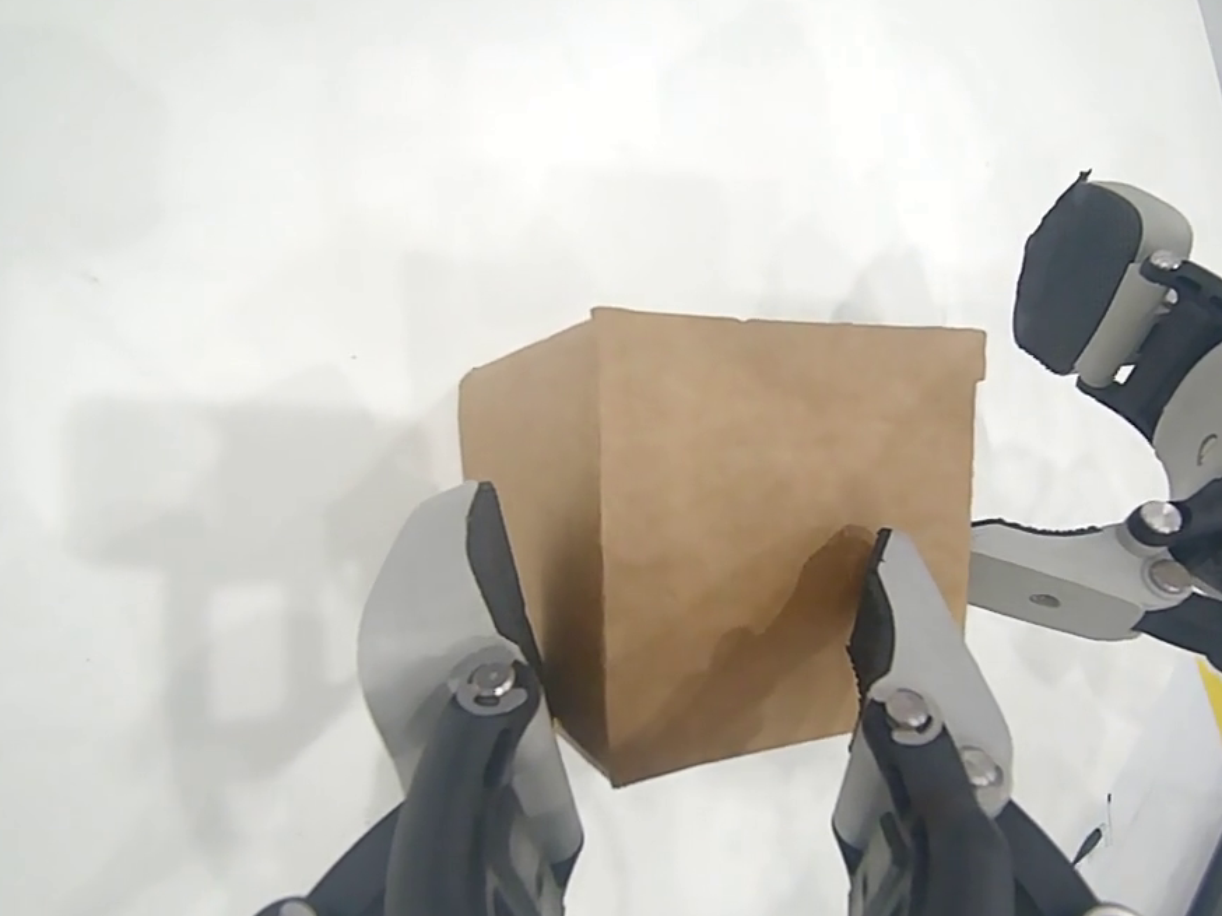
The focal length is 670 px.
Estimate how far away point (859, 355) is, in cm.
12.7
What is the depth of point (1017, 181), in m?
0.294
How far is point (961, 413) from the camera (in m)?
0.137
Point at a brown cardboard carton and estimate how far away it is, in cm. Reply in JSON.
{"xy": [701, 484], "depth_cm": 11.5}
